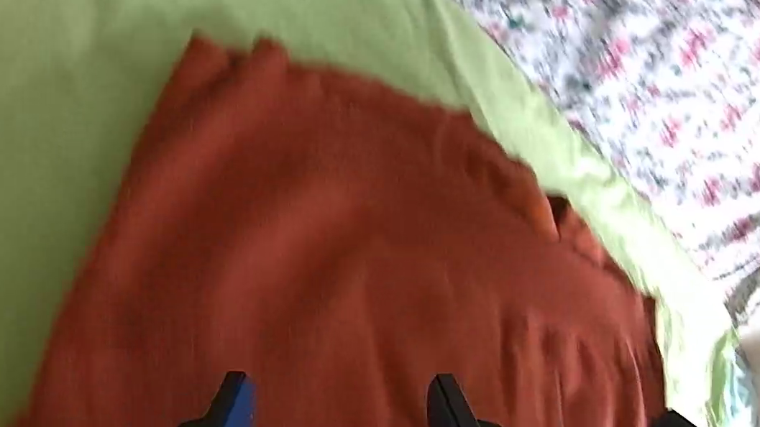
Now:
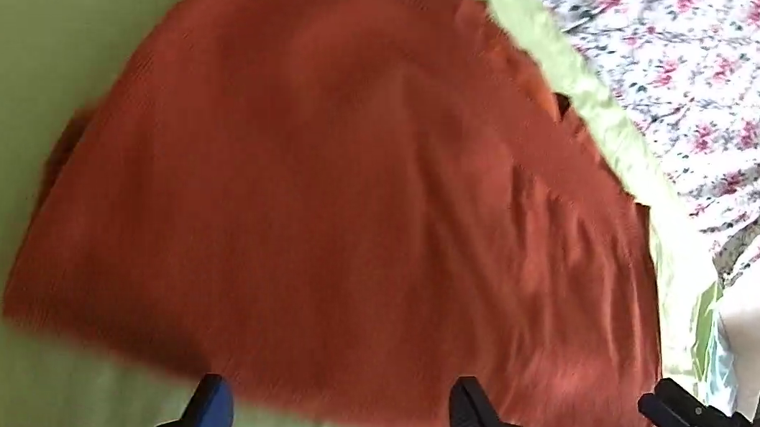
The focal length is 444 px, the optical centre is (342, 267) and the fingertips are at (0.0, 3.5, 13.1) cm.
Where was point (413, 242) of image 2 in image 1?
out of view
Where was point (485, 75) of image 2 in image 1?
[468, 210]
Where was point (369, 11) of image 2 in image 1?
[326, 176]
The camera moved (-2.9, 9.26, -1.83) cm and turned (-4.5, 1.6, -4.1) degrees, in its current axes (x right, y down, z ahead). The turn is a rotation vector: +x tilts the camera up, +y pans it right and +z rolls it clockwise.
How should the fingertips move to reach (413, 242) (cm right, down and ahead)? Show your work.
In image 1: out of view, so can't triangulate
Estimated depth ≈ 20.6 cm
Right of the camera = (x − centre x) × depth / focal length = (413 − 342) × 20.6 / 444 = 3.3 cm
Down from the camera = (y − centre y) × depth / focal length = (242 − 267) × 20.6 / 444 = -1.2 cm
From the fingertips = (right, down, depth) − fingertips = (3.3, -1.2, 20.6) − (0.0, 3.5, 13.1) = (3.3, -4.7, 7.5) cm
Between the fingers? no
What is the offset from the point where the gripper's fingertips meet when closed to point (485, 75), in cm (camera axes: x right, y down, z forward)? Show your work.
In image 1: (468, 210)
Lens distortion: too large to triangulate
Estimated depth ≈ 29.8 cm
Right of the camera ≈ 10.8 cm
Down from the camera ≈ -14.4 cm
From the fingertips = (right, down, depth) − fingertips = (10.8, -14.4, 29.8) − (0.0, 3.5, 13.1) = (10.8, -17.9, 16.7) cm
Between the fingers? no
